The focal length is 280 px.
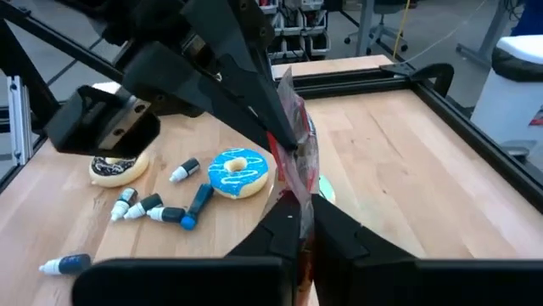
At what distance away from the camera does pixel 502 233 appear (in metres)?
0.314

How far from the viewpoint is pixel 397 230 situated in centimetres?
32.5

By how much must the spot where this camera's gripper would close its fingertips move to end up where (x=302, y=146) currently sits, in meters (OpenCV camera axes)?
(0.003, -0.022, 0.018)

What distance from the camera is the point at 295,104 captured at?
0.462ft

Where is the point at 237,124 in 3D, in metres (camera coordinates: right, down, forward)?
(-0.017, -0.015, 0.132)

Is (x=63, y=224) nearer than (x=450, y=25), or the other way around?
(x=63, y=224)

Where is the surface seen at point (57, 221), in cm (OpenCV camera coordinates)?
(-28.8, 8.9, 36.2)

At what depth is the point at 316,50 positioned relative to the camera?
2.178 m

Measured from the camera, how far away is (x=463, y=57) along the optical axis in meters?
2.593

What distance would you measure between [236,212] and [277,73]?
0.395 meters

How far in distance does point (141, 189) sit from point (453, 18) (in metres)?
4.392

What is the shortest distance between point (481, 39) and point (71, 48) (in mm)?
3695

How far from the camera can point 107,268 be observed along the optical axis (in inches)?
1.38

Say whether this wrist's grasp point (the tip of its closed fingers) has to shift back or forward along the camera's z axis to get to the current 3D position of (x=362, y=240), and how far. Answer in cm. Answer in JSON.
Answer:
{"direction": "back", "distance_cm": 4.3}

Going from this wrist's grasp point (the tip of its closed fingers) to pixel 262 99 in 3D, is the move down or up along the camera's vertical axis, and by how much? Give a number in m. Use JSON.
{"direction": "up", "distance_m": 0.044}

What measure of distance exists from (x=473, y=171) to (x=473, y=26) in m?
3.816

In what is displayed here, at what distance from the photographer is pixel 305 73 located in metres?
0.629

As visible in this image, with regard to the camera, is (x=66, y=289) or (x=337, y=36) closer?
(x=66, y=289)

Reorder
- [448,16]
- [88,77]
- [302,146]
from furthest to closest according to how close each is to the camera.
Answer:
1. [448,16]
2. [88,77]
3. [302,146]

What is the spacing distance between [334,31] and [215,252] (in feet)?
10.814

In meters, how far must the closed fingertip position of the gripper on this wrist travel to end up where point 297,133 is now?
0.036

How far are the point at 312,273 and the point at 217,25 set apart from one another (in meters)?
0.110

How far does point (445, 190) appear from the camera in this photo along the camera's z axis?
1.199 ft

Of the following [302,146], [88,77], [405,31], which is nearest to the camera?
[302,146]

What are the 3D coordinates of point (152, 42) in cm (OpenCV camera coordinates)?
(-5.9, -5.5, 13.4)

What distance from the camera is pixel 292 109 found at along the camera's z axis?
138 mm

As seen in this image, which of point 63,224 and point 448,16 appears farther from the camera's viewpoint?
point 448,16
